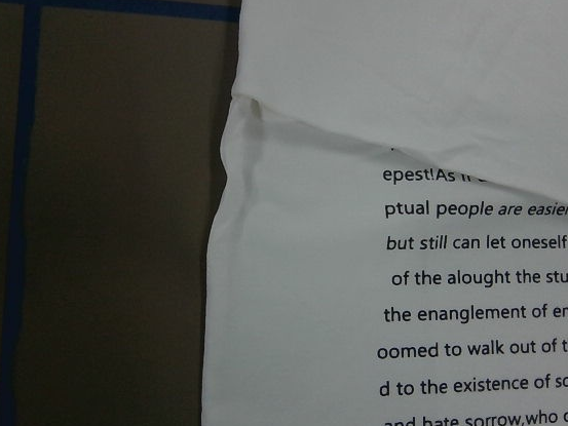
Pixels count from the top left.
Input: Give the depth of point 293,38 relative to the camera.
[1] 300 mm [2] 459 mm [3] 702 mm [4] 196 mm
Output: 1
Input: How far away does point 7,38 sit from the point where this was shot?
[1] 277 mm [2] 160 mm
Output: 1
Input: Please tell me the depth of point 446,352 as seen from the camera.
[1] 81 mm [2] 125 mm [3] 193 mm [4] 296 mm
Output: 4
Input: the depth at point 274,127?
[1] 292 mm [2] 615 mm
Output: 1
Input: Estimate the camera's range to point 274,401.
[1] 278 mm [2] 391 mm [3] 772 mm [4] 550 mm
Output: 1
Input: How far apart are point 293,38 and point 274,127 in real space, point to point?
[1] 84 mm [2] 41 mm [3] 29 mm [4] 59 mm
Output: 4
